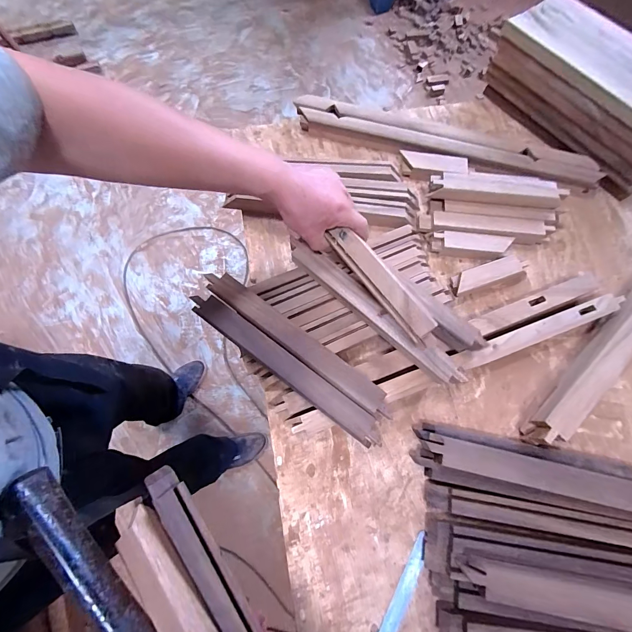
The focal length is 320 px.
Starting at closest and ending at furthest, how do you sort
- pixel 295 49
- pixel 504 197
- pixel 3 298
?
pixel 504 197 < pixel 3 298 < pixel 295 49

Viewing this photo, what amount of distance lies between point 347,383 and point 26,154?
37.7 centimetres

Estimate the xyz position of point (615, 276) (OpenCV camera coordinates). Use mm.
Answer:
(498, -65, 527)

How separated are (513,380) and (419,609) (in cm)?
33.2

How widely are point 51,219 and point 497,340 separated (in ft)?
5.535

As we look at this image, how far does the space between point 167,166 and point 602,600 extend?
2.124 feet

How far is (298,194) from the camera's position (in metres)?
0.368

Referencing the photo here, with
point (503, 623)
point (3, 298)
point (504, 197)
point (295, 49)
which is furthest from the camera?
point (295, 49)

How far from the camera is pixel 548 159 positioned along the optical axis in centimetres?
55.0

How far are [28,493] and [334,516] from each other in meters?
0.335

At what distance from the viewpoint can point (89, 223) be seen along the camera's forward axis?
1.354 m

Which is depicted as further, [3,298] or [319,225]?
[3,298]

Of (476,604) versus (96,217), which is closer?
(476,604)

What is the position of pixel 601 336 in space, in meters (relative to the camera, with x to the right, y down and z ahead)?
(0.424, 0.030, 0.469)

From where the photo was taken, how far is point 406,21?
1.674m

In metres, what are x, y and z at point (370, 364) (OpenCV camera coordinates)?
(0.077, 0.069, 0.449)

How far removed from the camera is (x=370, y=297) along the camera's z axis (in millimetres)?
447

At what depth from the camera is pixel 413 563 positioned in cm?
41.2

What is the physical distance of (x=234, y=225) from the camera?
1.344 metres

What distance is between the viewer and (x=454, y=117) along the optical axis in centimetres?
63.6

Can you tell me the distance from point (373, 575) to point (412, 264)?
432 mm

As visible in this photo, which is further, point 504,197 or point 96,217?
point 96,217

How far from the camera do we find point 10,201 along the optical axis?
137.2cm
